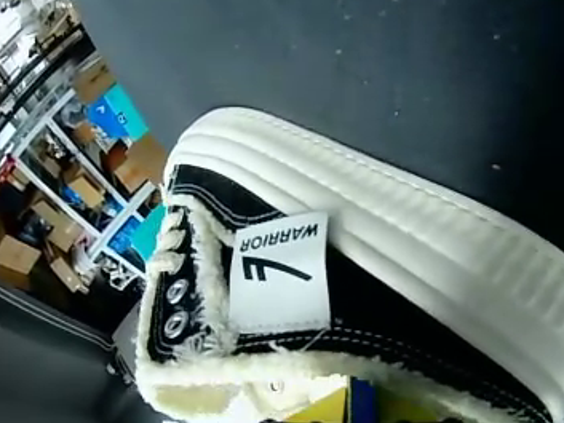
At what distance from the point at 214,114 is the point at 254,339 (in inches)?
4.58

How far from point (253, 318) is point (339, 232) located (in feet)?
0.128

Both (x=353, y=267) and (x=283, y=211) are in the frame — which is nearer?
(x=353, y=267)

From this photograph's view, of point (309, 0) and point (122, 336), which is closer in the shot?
point (309, 0)

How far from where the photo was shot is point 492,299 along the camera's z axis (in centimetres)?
6.8

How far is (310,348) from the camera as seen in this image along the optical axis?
8.8cm

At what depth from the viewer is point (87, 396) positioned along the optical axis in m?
2.878

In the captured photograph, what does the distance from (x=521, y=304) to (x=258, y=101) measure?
12.9 cm

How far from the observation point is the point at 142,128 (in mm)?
1384

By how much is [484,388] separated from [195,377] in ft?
0.284

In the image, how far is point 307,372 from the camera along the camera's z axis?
0.084 m

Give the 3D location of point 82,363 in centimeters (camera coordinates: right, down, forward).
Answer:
(-239.5, 156.3, 307.4)

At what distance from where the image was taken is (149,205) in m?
2.893

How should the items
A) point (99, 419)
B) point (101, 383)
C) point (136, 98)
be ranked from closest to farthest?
1. point (136, 98)
2. point (99, 419)
3. point (101, 383)

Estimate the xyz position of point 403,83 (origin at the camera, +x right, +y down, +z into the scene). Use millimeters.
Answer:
(28, -33, 75)

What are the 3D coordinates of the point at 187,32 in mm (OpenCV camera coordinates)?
(-50, -88, 145)

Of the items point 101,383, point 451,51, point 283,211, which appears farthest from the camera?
point 101,383

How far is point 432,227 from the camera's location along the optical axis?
0.086m

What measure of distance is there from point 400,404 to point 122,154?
285.3 centimetres

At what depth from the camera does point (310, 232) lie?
0.107 meters

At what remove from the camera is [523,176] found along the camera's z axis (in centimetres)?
6.3

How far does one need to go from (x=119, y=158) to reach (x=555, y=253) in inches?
112.80

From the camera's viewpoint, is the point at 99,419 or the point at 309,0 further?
the point at 99,419
